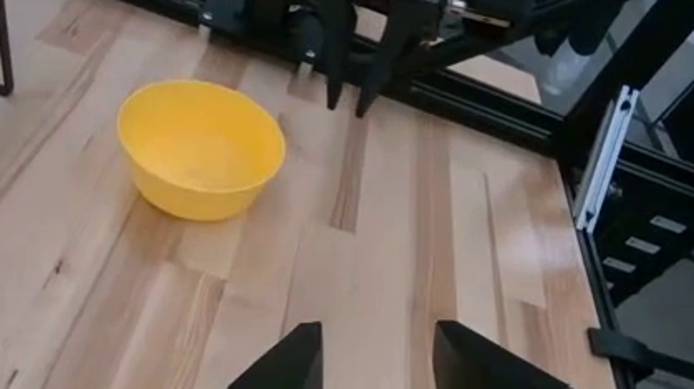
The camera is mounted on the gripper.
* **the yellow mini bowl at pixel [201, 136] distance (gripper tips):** 365 mm
